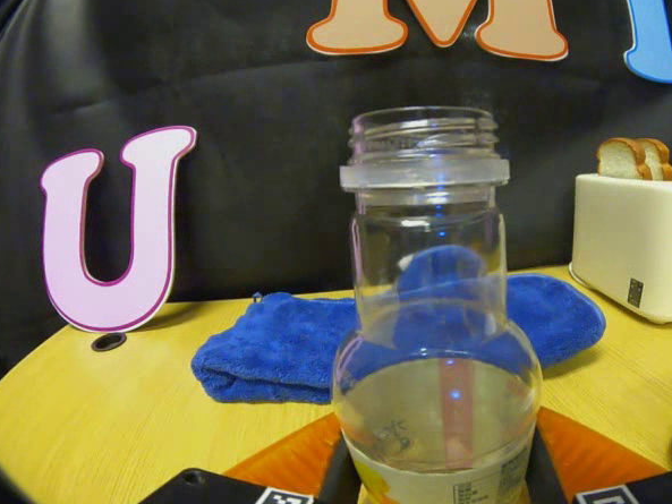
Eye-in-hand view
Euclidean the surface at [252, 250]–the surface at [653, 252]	0.55 m.
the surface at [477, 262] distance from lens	0.08 m.
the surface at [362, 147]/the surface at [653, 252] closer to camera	The surface at [362, 147].
